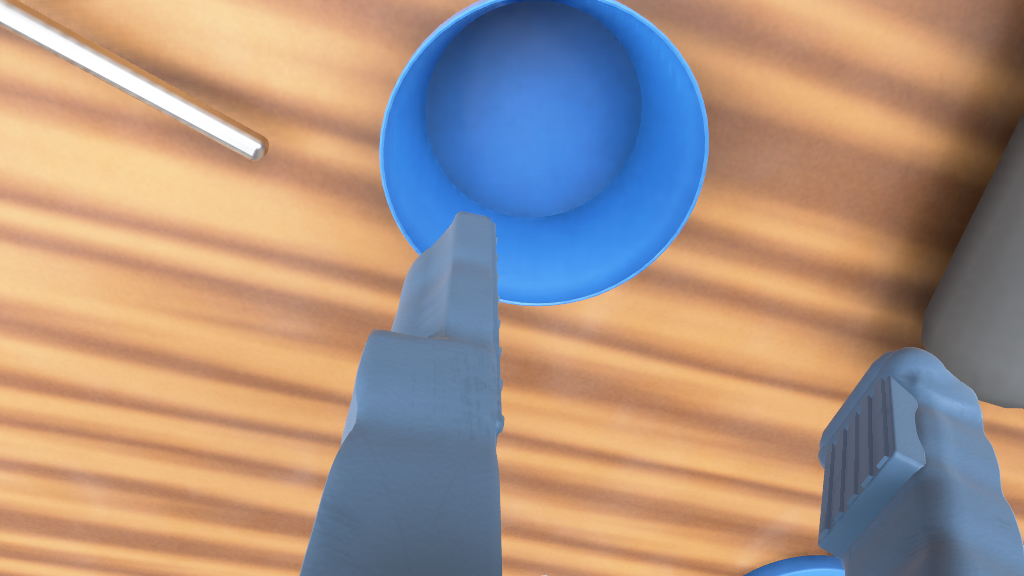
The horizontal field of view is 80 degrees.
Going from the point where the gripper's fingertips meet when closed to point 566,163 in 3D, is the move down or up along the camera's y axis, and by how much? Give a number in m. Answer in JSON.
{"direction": "up", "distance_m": 0.041}

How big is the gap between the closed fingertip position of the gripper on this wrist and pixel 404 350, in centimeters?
6.3

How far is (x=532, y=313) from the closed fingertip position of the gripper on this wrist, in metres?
0.10

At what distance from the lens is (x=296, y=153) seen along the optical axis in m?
0.21

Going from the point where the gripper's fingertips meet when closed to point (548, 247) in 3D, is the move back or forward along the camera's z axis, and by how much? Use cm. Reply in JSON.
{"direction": "forward", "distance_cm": 5.8}

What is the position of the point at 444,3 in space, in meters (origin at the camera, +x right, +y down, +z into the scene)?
(-0.021, -0.087, 0.187)

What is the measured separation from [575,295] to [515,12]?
8.9 centimetres

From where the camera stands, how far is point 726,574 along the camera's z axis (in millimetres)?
346

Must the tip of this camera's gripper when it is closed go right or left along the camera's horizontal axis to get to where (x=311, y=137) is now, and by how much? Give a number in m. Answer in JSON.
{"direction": "left", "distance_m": 0.061}

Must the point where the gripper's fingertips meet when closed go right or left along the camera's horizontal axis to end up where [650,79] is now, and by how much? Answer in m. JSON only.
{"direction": "right", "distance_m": 0.050}

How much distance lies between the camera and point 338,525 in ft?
0.21

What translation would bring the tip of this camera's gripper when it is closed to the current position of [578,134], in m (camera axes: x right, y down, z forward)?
(0.030, -0.049, 0.057)

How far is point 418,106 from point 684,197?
86 mm

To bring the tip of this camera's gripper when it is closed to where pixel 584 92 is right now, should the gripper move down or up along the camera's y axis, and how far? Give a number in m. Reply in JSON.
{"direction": "up", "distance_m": 0.061}

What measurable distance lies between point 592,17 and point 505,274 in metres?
0.08

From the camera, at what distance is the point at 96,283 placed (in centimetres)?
23.4

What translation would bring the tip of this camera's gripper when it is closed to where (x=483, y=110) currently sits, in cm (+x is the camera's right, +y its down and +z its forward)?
(-0.2, -5.6, 5.2)

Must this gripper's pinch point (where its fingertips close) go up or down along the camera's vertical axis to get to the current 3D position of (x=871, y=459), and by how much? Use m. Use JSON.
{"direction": "down", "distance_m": 0.036}

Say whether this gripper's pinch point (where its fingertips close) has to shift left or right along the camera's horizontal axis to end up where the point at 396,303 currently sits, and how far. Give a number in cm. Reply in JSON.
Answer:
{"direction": "left", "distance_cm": 3.9}

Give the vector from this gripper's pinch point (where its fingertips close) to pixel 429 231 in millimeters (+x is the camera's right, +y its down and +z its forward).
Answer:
(-18, -14, 36)
